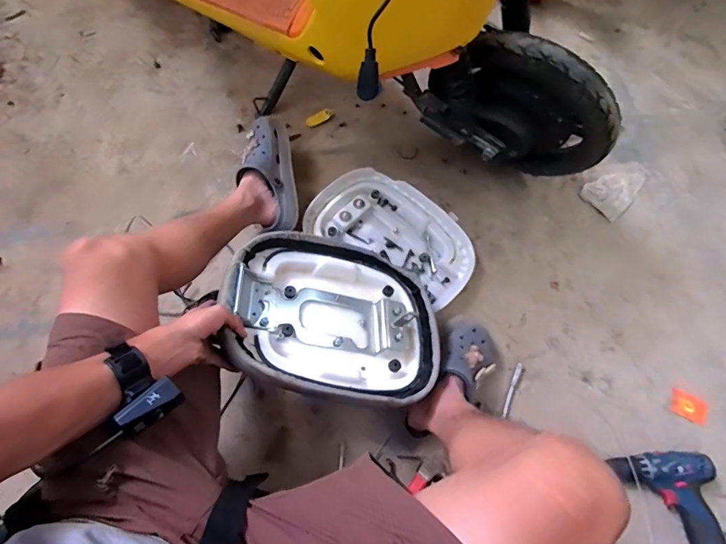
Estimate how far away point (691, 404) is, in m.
0.854
